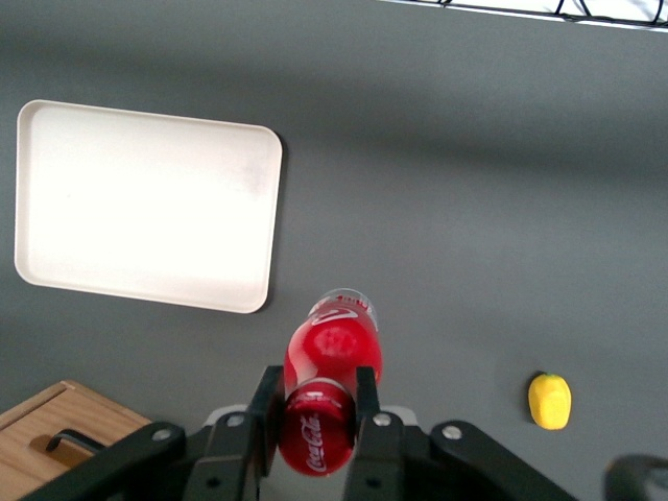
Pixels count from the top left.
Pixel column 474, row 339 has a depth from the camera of 59 cm.
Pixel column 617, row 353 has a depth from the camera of 58 cm.
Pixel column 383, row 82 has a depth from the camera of 55 cm.
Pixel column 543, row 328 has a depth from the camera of 58 cm.
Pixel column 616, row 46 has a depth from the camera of 53 cm.
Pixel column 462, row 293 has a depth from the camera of 58 cm.
